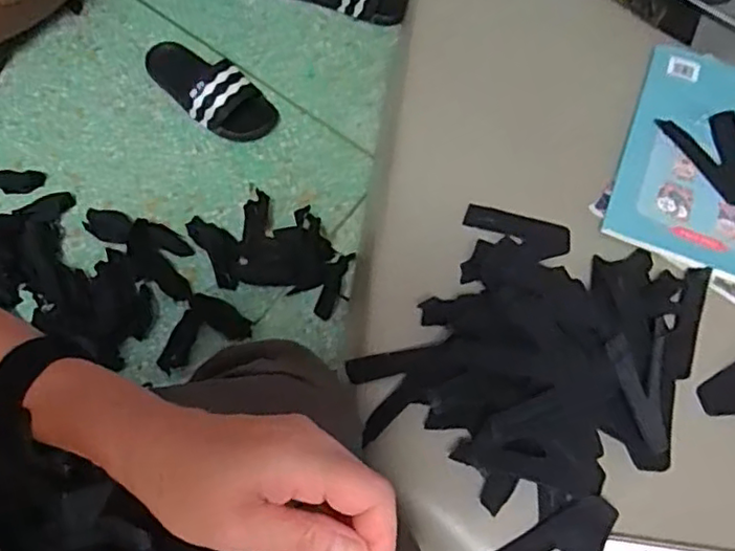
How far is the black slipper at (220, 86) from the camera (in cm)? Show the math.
Edge pixels: (160, 42), (260, 140)
Real span parallel to the image plane ≈ 22.7 cm
Span in pixels = √((260 - 160)² + (140 - 42)²) = 140 px
Focal length ≈ 640 px
Depth = focal length · real span / span in pixels = 640 · 22.7 / 140 = 103.8 cm
